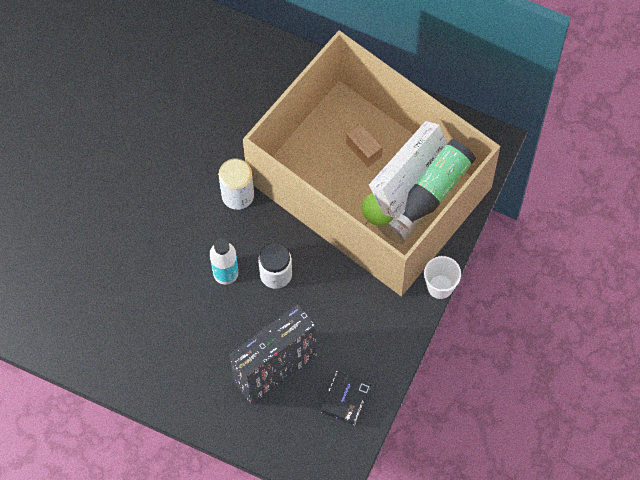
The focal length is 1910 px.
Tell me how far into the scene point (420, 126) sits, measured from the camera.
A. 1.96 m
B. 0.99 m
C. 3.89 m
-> C. 3.89 m
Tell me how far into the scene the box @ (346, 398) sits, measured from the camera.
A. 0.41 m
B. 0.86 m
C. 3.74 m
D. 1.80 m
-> C. 3.74 m
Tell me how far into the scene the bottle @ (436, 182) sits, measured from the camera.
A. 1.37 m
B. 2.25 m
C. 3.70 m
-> C. 3.70 m
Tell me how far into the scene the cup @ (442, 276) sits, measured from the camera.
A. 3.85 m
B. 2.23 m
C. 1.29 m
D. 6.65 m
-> A. 3.85 m
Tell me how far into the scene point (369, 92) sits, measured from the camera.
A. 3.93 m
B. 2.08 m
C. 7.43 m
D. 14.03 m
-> A. 3.93 m
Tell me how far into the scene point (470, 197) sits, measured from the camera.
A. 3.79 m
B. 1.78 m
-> A. 3.79 m
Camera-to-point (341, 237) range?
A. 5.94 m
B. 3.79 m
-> B. 3.79 m
